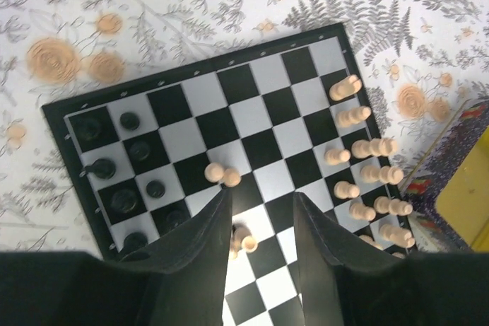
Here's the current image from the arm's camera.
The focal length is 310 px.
Measured at the fingertips, my distance to the small tan pawn located at column 347, row 87 is 167 millimeters.
Measured at the fingertips, my distance to the board located at column 239, row 110 is 145 millimeters.
